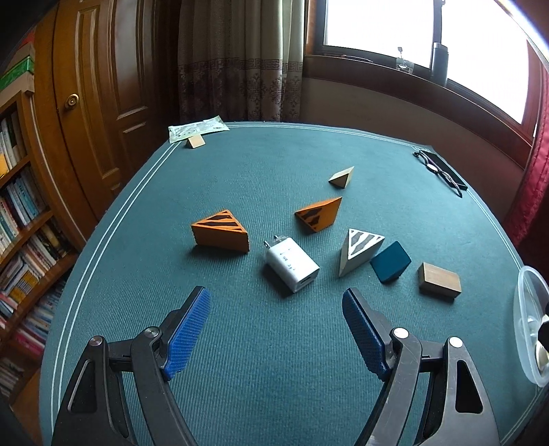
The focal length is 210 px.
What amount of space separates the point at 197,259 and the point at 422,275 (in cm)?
24.1

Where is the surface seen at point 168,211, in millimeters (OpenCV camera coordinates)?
(-140, -28, 253)

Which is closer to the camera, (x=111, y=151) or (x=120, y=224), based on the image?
(x=120, y=224)

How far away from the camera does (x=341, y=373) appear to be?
0.434ft

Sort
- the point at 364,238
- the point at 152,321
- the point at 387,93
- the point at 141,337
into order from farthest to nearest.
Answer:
the point at 387,93 > the point at 364,238 > the point at 152,321 > the point at 141,337

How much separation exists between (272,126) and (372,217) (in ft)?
1.159

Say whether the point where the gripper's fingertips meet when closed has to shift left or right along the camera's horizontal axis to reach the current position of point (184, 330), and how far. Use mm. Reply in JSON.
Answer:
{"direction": "left", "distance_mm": 39}

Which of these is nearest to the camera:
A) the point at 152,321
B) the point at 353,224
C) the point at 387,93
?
the point at 152,321

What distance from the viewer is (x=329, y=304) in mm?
176

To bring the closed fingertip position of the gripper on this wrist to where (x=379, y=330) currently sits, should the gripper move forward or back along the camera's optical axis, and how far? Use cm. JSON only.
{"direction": "back", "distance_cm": 5.7}

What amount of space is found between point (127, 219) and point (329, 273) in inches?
10.54

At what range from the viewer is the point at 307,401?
0.117 meters

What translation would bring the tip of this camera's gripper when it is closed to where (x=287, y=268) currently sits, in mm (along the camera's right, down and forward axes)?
(11, -4, 47)

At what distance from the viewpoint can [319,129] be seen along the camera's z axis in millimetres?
486

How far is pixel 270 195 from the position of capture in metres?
0.281

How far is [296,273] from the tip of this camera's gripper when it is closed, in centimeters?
4.7

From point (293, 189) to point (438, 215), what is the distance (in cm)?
24.9

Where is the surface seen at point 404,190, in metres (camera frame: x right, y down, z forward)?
(0.228, -0.074, 0.315)

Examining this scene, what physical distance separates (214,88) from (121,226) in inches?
32.80

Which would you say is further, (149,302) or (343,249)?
(343,249)

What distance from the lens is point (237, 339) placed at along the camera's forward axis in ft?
0.498

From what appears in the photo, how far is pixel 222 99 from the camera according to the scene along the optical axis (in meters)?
0.806

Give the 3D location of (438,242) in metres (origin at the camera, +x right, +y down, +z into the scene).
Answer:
(0.230, 0.014, 0.231)

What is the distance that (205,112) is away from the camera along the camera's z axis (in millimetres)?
858

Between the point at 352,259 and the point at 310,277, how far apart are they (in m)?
0.041

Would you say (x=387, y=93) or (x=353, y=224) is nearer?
(x=353, y=224)

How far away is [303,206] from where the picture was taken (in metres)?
0.268
